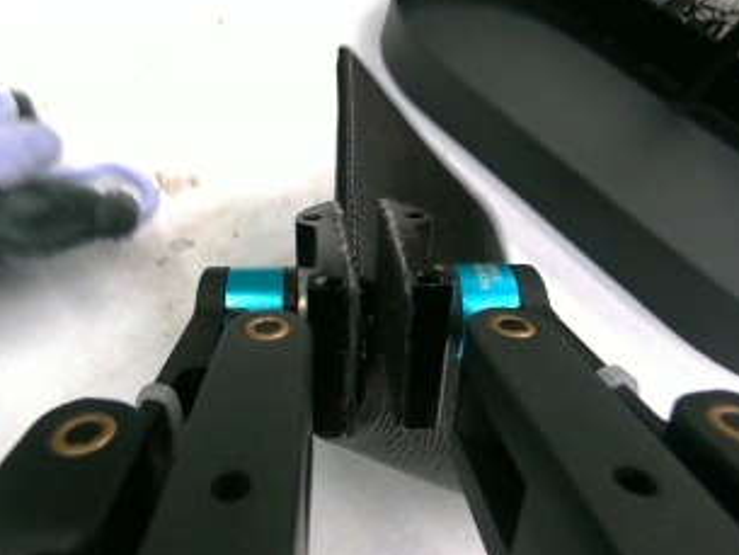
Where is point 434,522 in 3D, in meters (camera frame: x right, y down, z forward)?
(0.019, 0.073, 0.160)

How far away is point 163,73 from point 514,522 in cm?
24.0

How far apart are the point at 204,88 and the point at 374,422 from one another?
19.2cm

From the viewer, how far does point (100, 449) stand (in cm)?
5.4

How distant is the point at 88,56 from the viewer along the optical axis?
23.5cm

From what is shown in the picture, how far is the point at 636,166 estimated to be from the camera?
0.275m

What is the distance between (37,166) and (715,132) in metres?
0.329

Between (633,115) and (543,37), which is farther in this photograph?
(543,37)

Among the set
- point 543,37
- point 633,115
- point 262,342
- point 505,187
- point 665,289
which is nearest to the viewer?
point 262,342

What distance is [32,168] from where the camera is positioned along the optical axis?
14.7cm

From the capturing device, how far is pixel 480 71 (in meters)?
0.292

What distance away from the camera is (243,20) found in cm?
27.4

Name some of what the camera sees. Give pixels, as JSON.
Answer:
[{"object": "black oval tray", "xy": [652, 214]}]

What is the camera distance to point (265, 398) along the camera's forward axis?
63 millimetres

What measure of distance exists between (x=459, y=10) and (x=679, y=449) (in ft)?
1.020

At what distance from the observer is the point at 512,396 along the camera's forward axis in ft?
0.216

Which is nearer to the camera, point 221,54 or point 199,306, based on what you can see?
point 199,306

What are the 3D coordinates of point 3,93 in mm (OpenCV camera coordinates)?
(-121, -61, 162)
